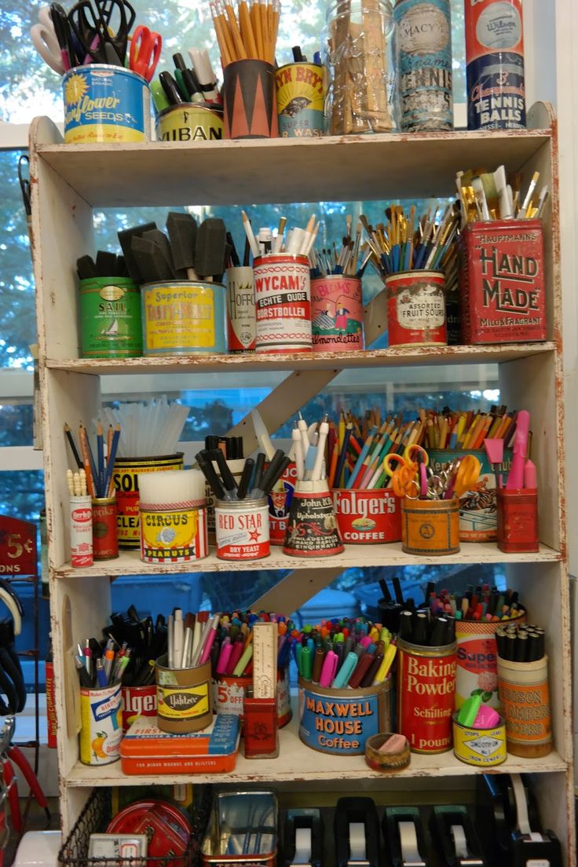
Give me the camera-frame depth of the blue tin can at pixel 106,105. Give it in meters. 1.175 m
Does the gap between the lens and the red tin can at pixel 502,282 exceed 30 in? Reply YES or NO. YES
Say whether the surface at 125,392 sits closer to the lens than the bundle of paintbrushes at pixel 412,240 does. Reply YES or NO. NO
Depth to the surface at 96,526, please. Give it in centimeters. 121.2 cm
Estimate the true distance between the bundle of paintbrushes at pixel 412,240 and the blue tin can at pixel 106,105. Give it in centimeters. 41.9 cm
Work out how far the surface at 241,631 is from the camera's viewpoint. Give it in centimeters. 127.6 cm
